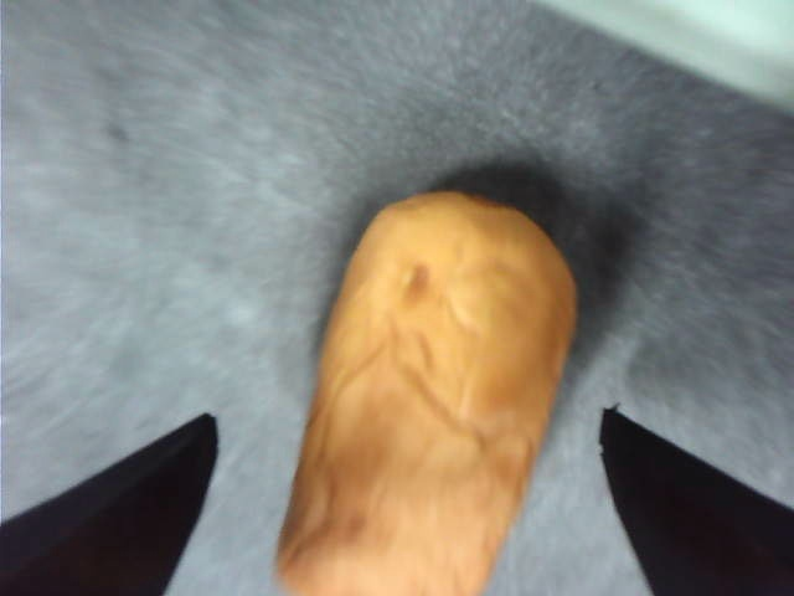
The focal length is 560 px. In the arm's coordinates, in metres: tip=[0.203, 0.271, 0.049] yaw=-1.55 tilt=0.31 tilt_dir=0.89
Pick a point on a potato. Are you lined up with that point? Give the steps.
Potato: pixel (434, 410)
Going straight down, the gripper lands at: (411, 430)
Error right in the image ≈ 0.009 m
Error up in the image ≈ 0.014 m
Image right, in the arm's axes = (cos(yaw), sin(yaw)) = (cos(-1.55), sin(-1.55)) = (0.021, -1.000)
Image up, in the arm's axes = (-sin(yaw), cos(yaw)) = (1.000, 0.021)
Move = error right × image right + error up × image up = 0.009 × (0.021, -1.000) + 0.014 × (1.000, 0.021) = (0.014, -0.009) m
Target = tip + move = (0.203, 0.271) + (0.014, -0.009) = (0.217, 0.262) m
Length of the move = √(0.014² + (-0.009)²) = 0.017 m
Lined up (within 0.02 m)? 0.017 < 0.02, so yes
